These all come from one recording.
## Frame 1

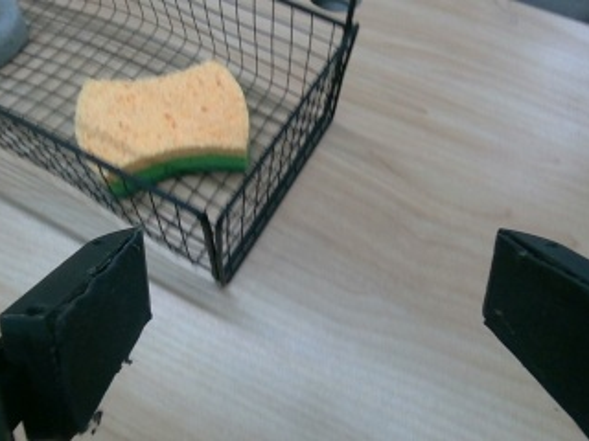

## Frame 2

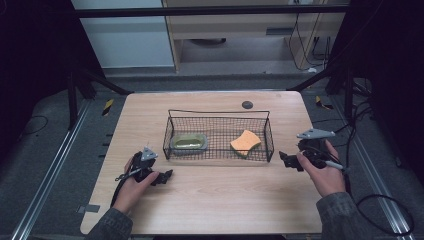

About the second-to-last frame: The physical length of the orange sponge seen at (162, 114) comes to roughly 9.9 centimeters.
